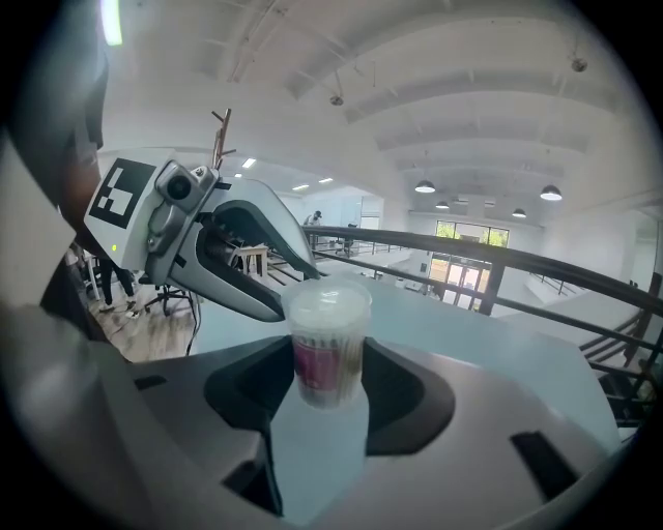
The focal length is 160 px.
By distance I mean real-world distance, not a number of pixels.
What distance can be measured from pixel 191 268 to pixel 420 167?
6290mm

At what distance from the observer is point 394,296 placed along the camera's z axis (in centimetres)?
68.8

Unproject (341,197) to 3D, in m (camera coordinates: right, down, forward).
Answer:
(0.417, -2.570, 5.857)

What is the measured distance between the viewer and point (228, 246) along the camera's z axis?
14.1 centimetres

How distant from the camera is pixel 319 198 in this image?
20.340ft

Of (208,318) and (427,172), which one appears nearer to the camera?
(208,318)

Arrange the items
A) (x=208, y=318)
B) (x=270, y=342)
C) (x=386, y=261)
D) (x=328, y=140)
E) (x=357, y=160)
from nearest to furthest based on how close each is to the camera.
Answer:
(x=270, y=342) → (x=208, y=318) → (x=328, y=140) → (x=357, y=160) → (x=386, y=261)

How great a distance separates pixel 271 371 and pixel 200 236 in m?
0.10

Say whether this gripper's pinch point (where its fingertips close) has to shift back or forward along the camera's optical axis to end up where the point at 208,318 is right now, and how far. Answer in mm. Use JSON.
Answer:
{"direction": "forward", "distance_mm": 327}

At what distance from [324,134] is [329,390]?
450.0 centimetres

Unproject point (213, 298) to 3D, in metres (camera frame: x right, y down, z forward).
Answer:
(-0.078, 0.024, 0.090)

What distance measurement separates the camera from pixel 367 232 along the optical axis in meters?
1.01

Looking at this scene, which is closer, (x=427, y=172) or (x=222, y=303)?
(x=222, y=303)

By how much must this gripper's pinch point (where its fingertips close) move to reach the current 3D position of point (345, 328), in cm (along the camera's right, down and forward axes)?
(1.4, -2.1, -3.4)

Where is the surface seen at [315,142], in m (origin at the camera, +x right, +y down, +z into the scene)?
(-0.366, -2.899, 3.212)

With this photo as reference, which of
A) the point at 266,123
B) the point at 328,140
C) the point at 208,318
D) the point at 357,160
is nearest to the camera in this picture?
the point at 208,318

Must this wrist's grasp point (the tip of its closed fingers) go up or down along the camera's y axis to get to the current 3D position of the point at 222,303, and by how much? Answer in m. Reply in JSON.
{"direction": "up", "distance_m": 0.026}

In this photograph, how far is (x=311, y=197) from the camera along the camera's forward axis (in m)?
6.32

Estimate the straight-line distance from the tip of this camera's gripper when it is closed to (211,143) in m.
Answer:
3.13

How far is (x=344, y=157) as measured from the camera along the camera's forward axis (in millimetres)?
3841

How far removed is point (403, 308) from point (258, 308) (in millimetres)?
609

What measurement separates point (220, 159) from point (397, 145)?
5.04 meters

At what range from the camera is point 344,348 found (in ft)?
0.26

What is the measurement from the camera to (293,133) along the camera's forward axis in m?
2.84

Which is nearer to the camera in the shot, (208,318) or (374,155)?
(208,318)

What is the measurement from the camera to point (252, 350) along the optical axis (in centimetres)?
6.6

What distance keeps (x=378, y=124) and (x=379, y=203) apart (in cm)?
271.3
